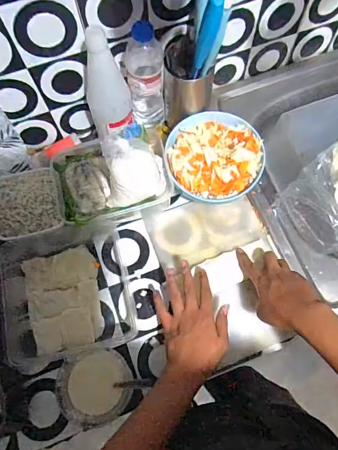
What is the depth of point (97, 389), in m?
0.515
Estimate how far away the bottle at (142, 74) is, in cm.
59.3
